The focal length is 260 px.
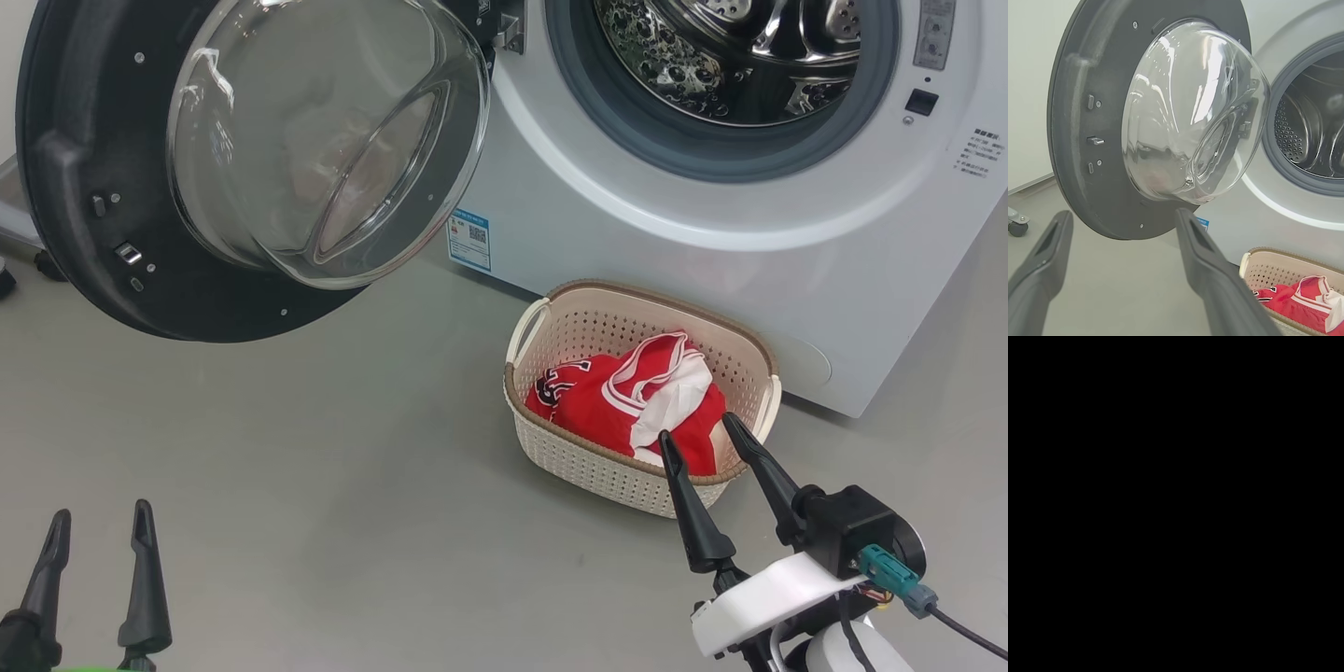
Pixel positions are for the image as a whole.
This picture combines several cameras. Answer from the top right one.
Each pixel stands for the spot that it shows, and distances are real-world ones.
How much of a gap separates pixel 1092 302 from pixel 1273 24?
0.690 m

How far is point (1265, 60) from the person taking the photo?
2.017 ft

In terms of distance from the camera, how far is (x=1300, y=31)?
0.580 m

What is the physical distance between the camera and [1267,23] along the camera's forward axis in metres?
0.583

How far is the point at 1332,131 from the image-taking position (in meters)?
0.643

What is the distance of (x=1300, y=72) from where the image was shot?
0.607 metres

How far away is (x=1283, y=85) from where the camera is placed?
619 mm

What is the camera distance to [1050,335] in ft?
1.418

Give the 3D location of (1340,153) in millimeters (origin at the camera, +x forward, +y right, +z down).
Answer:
(647, 352, -29)

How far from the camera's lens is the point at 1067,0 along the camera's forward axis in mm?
872

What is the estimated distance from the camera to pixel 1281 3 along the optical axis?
56.6 cm

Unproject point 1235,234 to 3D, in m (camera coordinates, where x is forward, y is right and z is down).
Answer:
(0.699, 0.150, 0.171)

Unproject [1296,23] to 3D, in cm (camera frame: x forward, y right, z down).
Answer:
(57.2, 22.9, -27.8)
